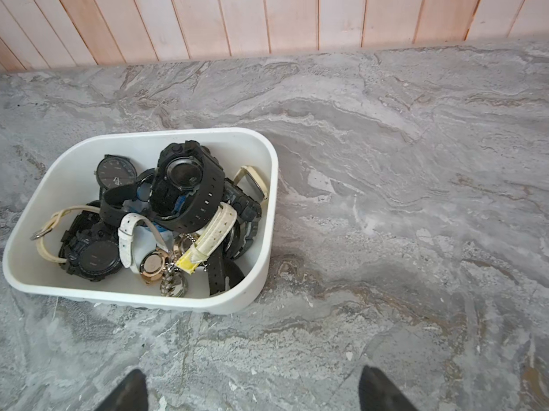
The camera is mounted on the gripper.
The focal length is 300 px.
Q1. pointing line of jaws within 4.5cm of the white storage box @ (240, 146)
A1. Yes

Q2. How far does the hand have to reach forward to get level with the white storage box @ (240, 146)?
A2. Roughly 23.4cm.

